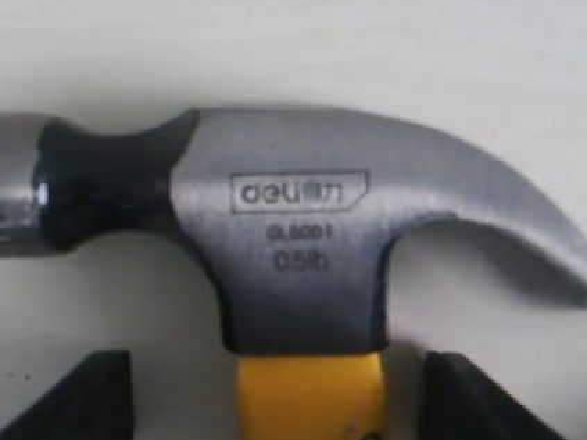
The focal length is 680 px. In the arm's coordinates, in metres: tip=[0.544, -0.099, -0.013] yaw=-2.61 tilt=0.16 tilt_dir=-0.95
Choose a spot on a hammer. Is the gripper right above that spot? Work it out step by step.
Hammer: pixel (292, 201)
Where the gripper would land: (284, 401)
Offset right in the image ≈ 0.001 m
Offset up in the image ≈ 0.039 m
Image right, in the arm's axes = (cos(yaw), sin(yaw)) = (cos(-2.61), sin(-2.61)) = (-0.862, -0.507)
Image up, in the arm's axes = (-sin(yaw), cos(yaw)) = (0.507, -0.862)
Move = offset right * image right + offset up * image up = 0.001 * (-0.862, -0.507) + 0.039 * (0.507, -0.862) = (0.019, -0.034) m
Target = tip + move = (0.544, -0.099) + (0.019, -0.034) = (0.563, -0.133) m
Length of the move = sqrt(0.019^2 + (-0.034)^2) = 0.039 m
Lined up (within 0.02 m)? 0.039 >= 0.02, so no
